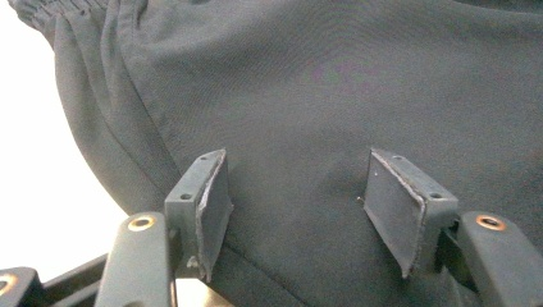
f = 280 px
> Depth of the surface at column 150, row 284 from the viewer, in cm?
4.9 centimetres.
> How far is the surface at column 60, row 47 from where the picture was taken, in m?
0.149 metres.
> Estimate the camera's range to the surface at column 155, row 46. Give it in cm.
14.5 centimetres.
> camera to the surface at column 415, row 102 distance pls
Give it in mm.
120 millimetres.
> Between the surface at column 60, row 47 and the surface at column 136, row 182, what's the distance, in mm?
104 millimetres.
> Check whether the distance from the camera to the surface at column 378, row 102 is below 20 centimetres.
Yes.
